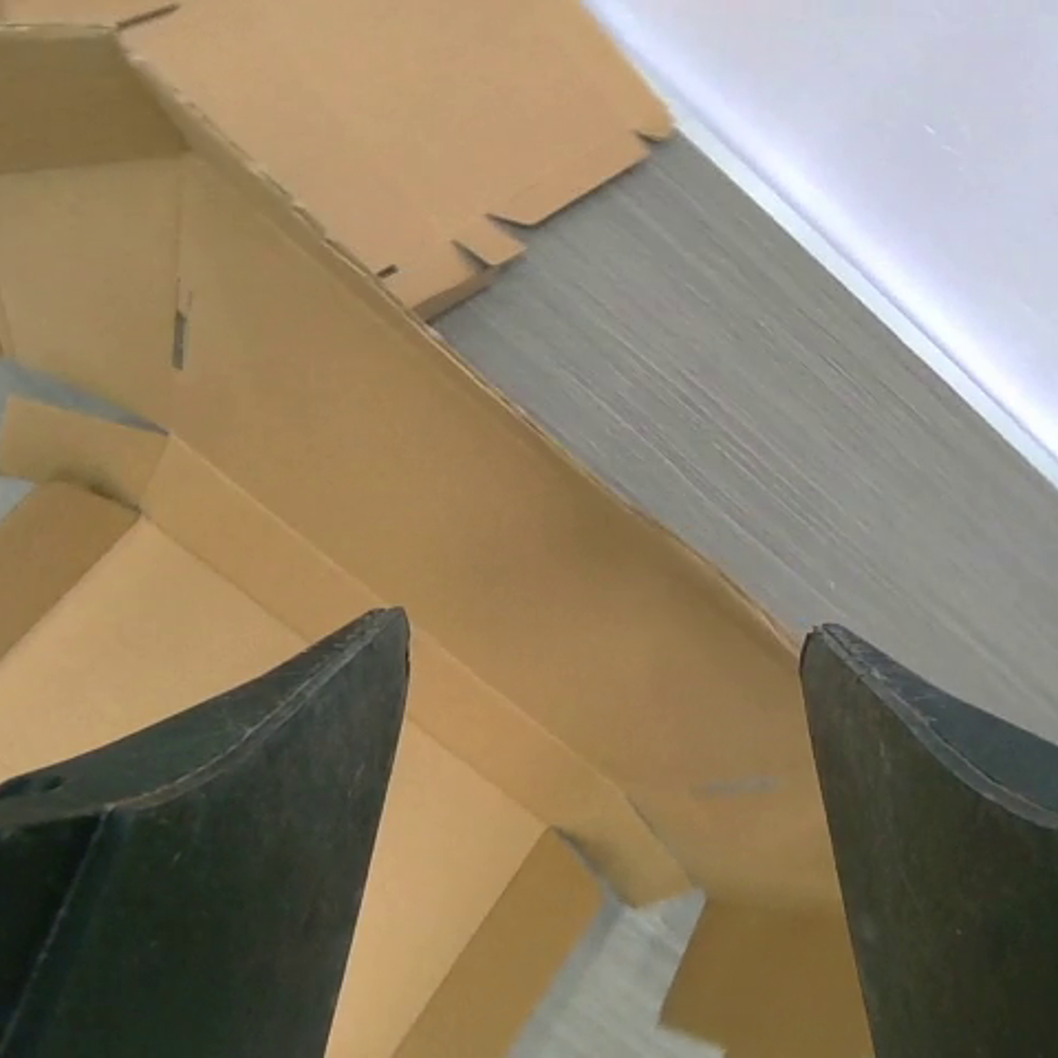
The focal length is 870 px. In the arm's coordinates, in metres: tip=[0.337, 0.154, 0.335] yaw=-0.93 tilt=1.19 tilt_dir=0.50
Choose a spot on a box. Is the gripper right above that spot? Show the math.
Box: pixel (206, 530)
Going straight down, the gripper lands at: (405, 735)
Offset right in the image ≈ -0.101 m
Offset up in the image ≈ 0.088 m
Image right, in the arm's axes = (cos(yaw), sin(yaw)) = (cos(-0.93), sin(-0.93)) = (0.598, -0.802)
Image up, in the arm's axes = (-sin(yaw), cos(yaw)) = (0.802, 0.598)
Move = offset right × image right + offset up × image up = -0.101 × (0.598, -0.802) + 0.088 × (0.802, 0.598) = (0.010, 0.134) m
Goal = tip + move = (0.337, 0.154) + (0.010, 0.134) = (0.347, 0.288) m
Distance to move = √(0.010² + 0.134²) = 0.134 m
Lined up (within 0.02 m)? 0.134 ≥ 0.02, so no
